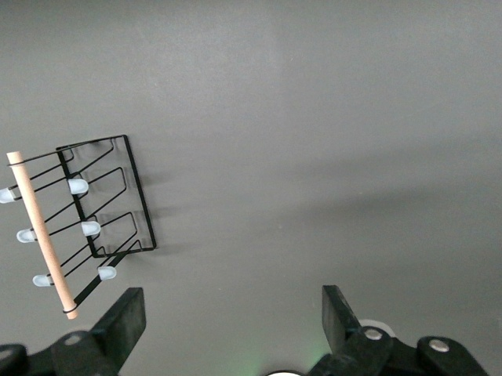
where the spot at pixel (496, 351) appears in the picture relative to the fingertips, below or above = below
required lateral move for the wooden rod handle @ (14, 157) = left
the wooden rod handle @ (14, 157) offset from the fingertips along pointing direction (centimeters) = 22
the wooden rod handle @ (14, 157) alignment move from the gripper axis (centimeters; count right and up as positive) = (-29, 9)
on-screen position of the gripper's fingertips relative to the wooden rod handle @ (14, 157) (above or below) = below
